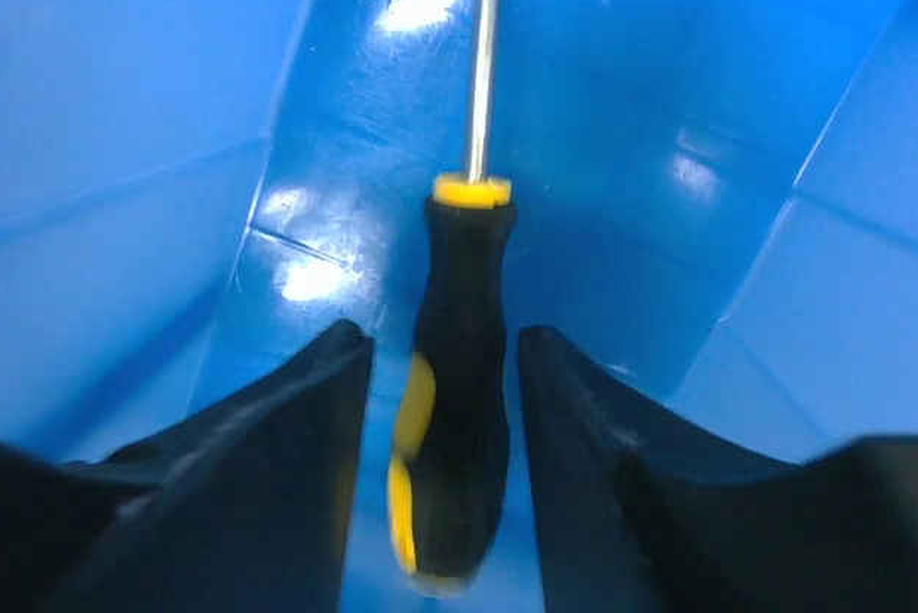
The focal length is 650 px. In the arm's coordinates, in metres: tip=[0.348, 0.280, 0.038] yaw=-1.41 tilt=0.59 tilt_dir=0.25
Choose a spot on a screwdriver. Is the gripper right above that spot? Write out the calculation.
Screwdriver: at (461, 272)
Where the gripper would land: (441, 334)
Error right in the picture ≈ 0.005 m
Error up in the picture ≈ 0.018 m
Picture right, in the arm's axes = (cos(yaw), sin(yaw)) = (cos(-1.41), sin(-1.41)) = (0.160, -0.987)
Picture up, in the arm's axes = (-sin(yaw), cos(yaw)) = (0.987, 0.160)
Move = error right · picture right + error up · picture up = 0.005 · (0.160, -0.987) + 0.018 · (0.987, 0.160) = (0.019, -0.002) m
New position = tip + move = (0.348, 0.280) + (0.019, -0.002) = (0.367, 0.278) m
Length of the move = √(0.019² + (-0.002)²) = 0.019 m
Lined up (within 0.02 m)? 0.019 < 0.02, so yes
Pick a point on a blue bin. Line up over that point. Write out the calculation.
Blue bin: at (54, 198)
Where the gripper would land: (441, 334)
Error right in the picture ≈ -0.046 m
Error up in the picture ≈ 0.044 m
Picture right, in the arm's axes = (cos(yaw), sin(yaw)) = (cos(-1.41), sin(-1.41)) = (0.160, -0.987)
Picture up, in the arm's axes = (-sin(yaw), cos(yaw)) = (0.987, 0.160)
Move = error right · picture right + error up · picture up = -0.046 · (0.160, -0.987) + 0.044 · (0.987, 0.160) = (0.036, 0.052) m
New position = tip + move = (0.348, 0.280) + (0.036, 0.052) = (0.384, 0.332) m
Length of the move = √(0.036² + 0.052²) = 0.063 m
Lined up to begin with (within 0.02 m)? 0.063 ≥ 0.02, so no
